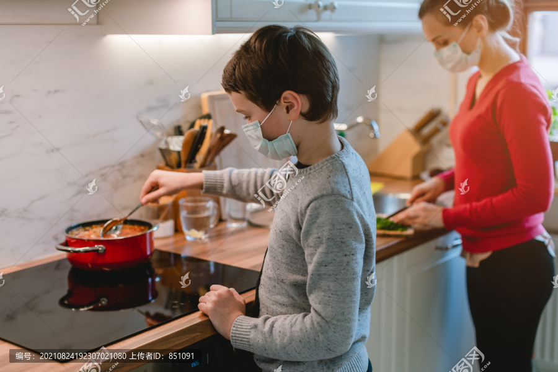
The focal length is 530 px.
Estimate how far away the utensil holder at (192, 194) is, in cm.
171.3
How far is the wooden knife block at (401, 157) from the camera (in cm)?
253.7
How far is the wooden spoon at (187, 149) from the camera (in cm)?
166.1
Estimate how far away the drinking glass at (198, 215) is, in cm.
162.6
